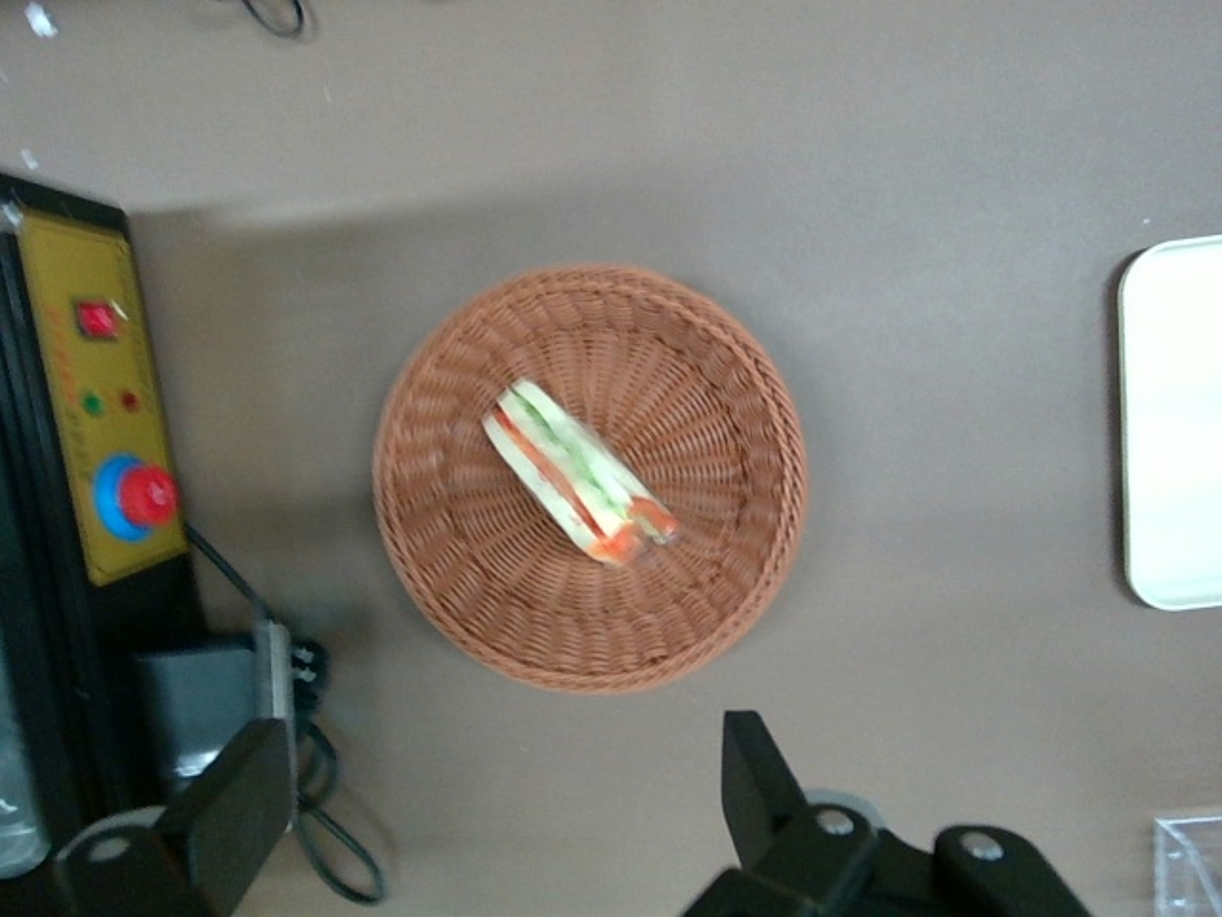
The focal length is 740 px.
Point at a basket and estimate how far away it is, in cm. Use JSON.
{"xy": [442, 575], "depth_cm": 53.6}
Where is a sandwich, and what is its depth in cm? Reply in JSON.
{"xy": [577, 480], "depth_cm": 45.2}
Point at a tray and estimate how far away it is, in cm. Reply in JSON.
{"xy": [1175, 423], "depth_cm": 53.1}
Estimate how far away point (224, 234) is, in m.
0.545
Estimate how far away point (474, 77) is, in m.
0.523
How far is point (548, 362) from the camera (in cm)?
53.4
